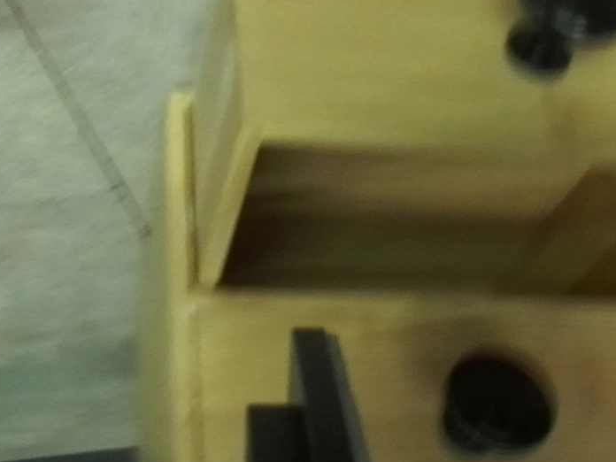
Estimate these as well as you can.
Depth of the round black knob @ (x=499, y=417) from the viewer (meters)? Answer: Depth: 0.268 m.
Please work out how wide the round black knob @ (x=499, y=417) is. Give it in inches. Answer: Best guess: 1.2 in.
